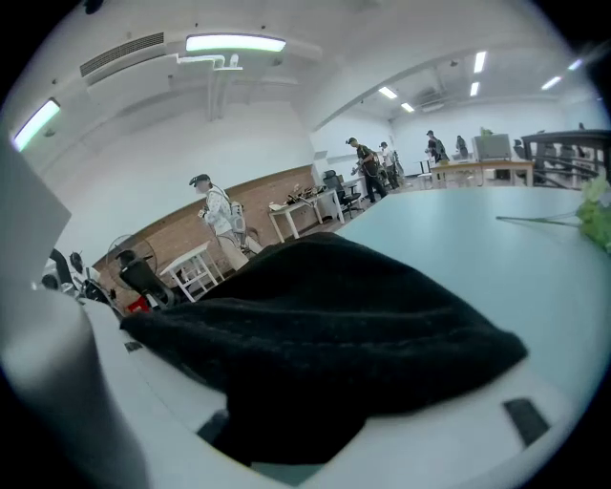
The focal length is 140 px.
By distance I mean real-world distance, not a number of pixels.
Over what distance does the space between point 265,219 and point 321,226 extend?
1199 millimetres

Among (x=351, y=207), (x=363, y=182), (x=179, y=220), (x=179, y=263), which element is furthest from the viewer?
(x=363, y=182)

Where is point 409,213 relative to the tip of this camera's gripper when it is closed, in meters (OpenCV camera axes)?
(0.292, -0.134, 0.249)

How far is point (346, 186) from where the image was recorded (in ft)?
11.139

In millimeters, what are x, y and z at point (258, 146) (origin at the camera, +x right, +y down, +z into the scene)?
(-943, -1818, 2384)

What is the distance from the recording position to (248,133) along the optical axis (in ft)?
7.363

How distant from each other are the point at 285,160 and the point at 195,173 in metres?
1.713

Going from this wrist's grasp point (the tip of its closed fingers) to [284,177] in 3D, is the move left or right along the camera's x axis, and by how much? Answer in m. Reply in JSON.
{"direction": "left", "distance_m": 0.477}

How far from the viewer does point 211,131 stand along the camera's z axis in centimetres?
188.1

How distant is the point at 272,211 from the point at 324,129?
2.733m

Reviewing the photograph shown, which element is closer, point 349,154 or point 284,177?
point 284,177

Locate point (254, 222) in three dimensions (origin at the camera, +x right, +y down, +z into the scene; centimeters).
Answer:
(-101.8, -38.2, 265.2)

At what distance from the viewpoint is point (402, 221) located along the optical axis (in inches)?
12.92

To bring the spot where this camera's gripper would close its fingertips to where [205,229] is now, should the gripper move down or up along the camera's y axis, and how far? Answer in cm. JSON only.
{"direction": "up", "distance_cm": 26.3}

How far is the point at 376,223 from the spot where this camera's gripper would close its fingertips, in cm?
34.4

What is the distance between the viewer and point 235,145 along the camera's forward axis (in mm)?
2157

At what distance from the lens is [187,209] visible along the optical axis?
6.421ft

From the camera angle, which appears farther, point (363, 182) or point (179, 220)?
point (363, 182)

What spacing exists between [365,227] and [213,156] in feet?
9.116

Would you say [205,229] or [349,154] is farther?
[349,154]

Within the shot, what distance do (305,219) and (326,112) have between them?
2.286 meters

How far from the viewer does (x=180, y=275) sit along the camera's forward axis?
1.376 metres

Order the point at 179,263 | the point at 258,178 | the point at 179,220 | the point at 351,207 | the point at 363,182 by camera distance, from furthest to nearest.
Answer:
the point at 363,182
the point at 351,207
the point at 258,178
the point at 179,220
the point at 179,263

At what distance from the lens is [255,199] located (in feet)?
8.588

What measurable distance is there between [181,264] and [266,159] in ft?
7.452

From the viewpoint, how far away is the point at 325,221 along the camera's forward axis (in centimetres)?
350.5

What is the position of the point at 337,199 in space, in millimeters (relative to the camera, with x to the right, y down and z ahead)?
(577, -835, 2717)
